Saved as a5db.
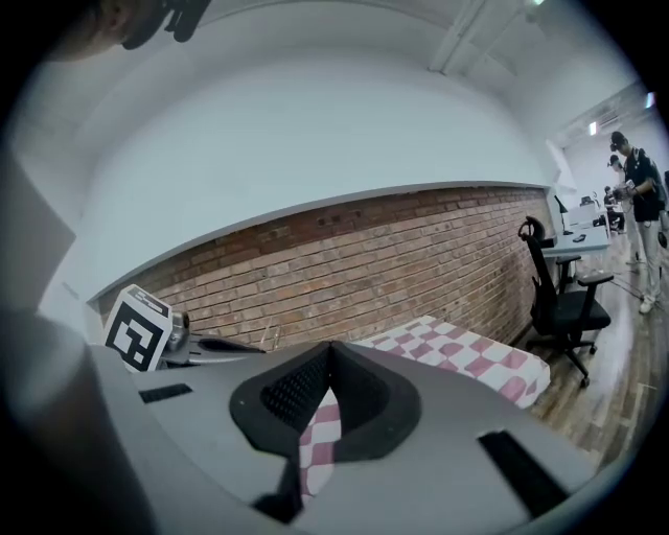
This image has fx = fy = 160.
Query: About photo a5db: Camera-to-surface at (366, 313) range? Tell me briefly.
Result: That's 0.758 m.
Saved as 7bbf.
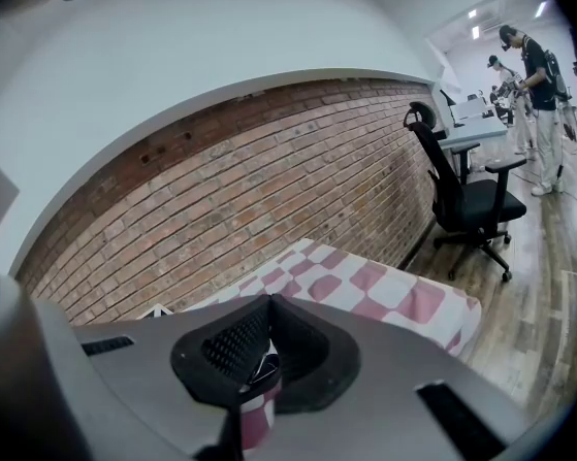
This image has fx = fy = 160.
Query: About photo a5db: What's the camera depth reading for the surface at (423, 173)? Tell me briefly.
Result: The surface at (423, 173) sits about 0.680 m away.
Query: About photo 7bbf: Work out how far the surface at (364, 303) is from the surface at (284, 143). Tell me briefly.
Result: I'd say 0.655 m.
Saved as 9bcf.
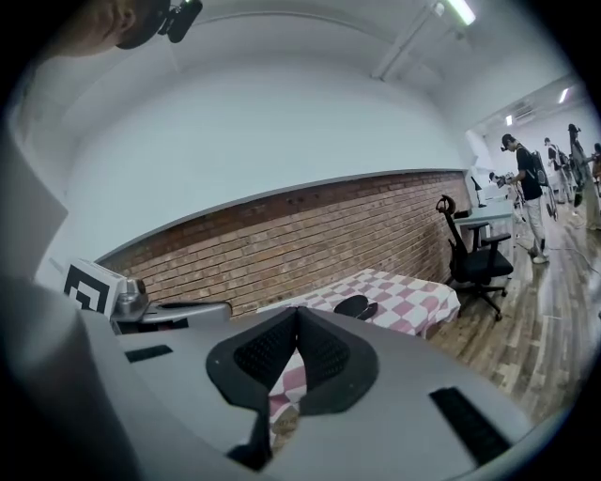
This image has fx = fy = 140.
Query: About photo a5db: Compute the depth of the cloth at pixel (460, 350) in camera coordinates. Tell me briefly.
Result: The depth is 0.416 m.
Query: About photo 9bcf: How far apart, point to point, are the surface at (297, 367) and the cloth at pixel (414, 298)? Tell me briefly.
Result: Roughly 0.521 m.
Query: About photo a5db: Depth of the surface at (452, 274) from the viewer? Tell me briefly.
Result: Depth: 0.817 m.
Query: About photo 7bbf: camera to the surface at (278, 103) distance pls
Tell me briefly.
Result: 0.595 m, roughly.
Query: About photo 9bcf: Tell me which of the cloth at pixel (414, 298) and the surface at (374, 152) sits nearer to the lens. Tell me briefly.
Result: The cloth at pixel (414, 298) is nearer.
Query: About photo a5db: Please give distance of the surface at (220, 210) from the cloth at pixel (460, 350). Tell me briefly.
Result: About 1.081 m.
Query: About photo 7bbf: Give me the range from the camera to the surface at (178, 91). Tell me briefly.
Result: Depth: 0.328 m.
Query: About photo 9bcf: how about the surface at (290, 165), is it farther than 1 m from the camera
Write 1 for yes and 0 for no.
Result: 0
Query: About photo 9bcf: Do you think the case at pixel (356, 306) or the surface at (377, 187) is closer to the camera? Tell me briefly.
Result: The case at pixel (356, 306), by the look of it.
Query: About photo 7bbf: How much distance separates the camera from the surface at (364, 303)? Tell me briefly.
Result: Estimated at 0.284 m.
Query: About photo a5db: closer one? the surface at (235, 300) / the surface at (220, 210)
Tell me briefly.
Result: The surface at (220, 210) is nearer the lens.
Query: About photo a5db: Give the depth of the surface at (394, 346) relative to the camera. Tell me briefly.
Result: Maybe 0.600 m.
